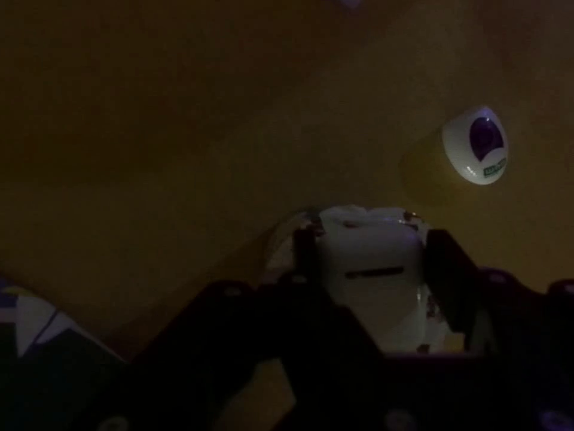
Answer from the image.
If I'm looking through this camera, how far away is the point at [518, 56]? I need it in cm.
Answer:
The camera sees the point at [518, 56] at a depth of 29.4 cm.
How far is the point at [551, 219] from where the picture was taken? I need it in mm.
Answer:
Seen from the camera, the point at [551, 219] lies at a depth of 317 mm.
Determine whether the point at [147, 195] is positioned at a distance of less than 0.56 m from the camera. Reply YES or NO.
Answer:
YES
